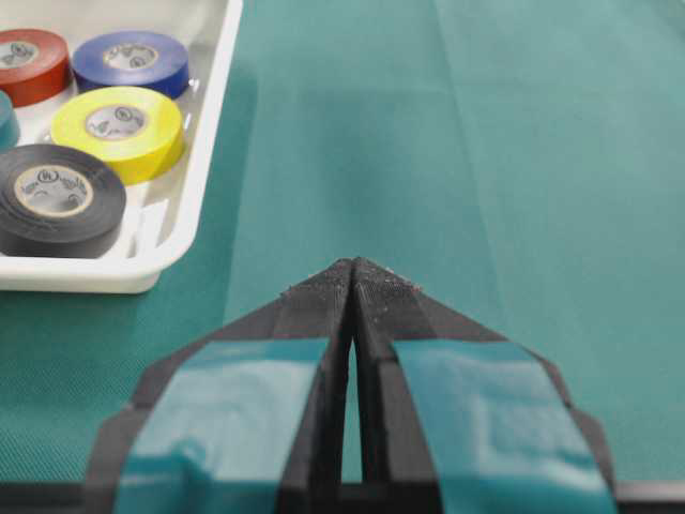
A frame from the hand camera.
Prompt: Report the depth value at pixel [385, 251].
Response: 14.6 inches

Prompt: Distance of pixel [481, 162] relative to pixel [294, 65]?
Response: 6.7 inches

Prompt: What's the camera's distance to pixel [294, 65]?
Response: 20.4 inches

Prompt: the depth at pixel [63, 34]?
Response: 20.5 inches

